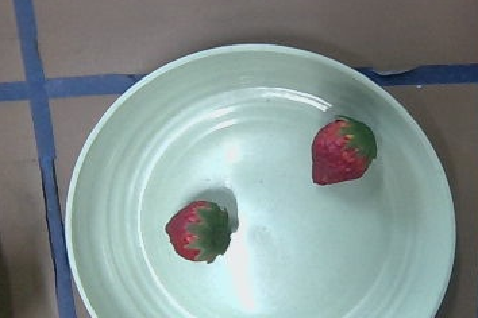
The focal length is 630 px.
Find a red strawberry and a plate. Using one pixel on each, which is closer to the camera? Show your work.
Red strawberry: pixel (343, 144), depth ~ 30.1 cm
Plate: pixel (326, 289), depth ~ 34.7 cm
Compare the depths: 30.1 < 34.7
Closer: red strawberry
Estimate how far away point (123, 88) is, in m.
0.33
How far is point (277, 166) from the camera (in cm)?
33.0
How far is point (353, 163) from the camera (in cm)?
30.2
